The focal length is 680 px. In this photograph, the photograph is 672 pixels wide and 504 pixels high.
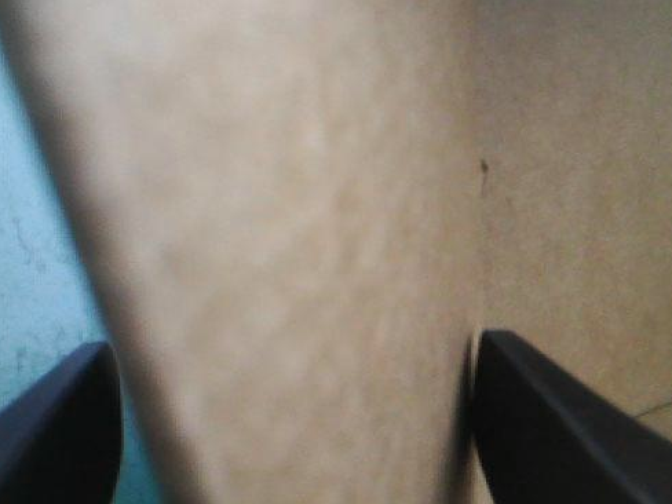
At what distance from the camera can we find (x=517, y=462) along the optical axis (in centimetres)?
10.5

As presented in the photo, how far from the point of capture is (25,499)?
0.266 feet

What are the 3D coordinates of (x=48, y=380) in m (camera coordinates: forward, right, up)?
(0.100, -0.042, -0.019)

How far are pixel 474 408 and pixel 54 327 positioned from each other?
0.27m

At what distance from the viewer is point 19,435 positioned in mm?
84

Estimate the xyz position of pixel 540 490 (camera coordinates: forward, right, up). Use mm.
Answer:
(98, 27, -32)

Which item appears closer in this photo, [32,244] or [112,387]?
[112,387]

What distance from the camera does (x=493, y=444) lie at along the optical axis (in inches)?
4.47

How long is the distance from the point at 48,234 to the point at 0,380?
7.5cm

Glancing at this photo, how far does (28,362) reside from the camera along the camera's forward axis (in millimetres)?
321

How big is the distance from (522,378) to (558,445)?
0.48 inches

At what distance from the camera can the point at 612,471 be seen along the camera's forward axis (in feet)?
0.26

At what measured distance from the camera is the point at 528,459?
10.1 cm

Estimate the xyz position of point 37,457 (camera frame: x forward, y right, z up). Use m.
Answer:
(0.085, -0.037, -0.026)

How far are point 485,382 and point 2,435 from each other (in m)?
0.07

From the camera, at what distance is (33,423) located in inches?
3.43

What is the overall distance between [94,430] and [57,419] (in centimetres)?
1.4

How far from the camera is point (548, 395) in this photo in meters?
0.10

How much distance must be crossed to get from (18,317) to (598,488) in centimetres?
30.5
